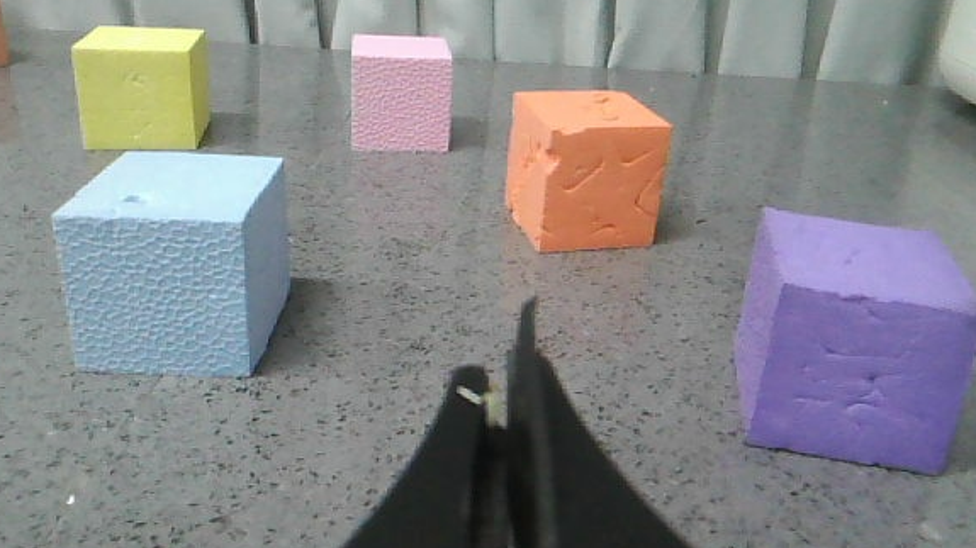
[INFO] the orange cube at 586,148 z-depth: 0.377 meters
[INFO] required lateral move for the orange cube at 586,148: right
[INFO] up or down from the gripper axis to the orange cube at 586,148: down
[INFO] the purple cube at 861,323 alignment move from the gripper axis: right: 0.106 meters and down: 0.051 meters
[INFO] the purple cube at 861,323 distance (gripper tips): 0.170 meters
